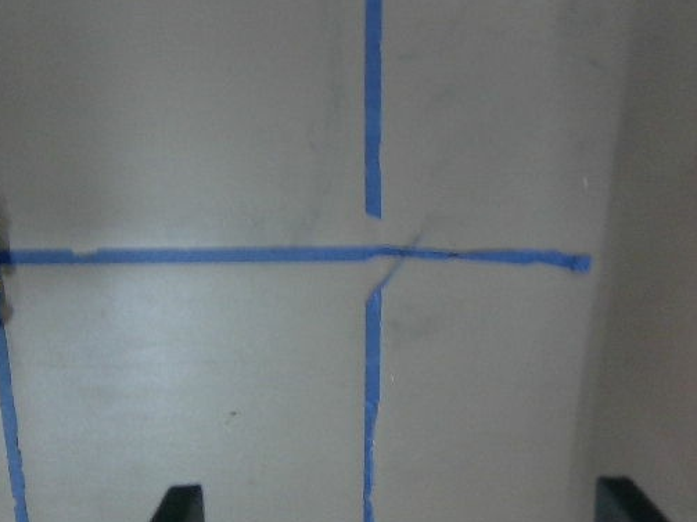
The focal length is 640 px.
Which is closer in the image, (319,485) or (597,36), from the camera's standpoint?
(597,36)

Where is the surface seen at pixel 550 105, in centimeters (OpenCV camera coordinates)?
(11.9, -9.2, 38.0)

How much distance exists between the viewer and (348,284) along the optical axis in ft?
1.330

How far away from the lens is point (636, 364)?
1.359ft

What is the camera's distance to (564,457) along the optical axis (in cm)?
42.9

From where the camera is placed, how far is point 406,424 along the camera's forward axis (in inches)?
16.73

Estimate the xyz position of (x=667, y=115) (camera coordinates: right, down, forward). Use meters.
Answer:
(0.188, -0.086, 0.381)

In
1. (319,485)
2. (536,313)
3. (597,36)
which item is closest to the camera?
(597,36)

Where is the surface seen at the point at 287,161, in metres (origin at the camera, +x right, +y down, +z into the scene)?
(-0.037, -0.060, 0.389)

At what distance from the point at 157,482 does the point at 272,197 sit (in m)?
0.212

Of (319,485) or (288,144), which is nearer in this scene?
(288,144)

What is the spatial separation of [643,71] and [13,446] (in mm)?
467

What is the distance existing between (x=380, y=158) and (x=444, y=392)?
0.516 ft

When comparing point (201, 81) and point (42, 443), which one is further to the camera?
point (42, 443)

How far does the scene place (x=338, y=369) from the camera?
418 millimetres

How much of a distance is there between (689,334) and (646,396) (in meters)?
0.049

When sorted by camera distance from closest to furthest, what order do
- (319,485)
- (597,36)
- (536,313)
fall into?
(597,36) < (536,313) < (319,485)

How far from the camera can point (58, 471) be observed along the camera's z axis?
43.6 centimetres

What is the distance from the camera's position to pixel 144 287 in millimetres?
407

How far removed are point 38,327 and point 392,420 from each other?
0.782 feet

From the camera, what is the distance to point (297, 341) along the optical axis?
41.4 centimetres

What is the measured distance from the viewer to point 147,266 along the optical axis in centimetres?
40.4

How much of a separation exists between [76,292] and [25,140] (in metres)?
0.098
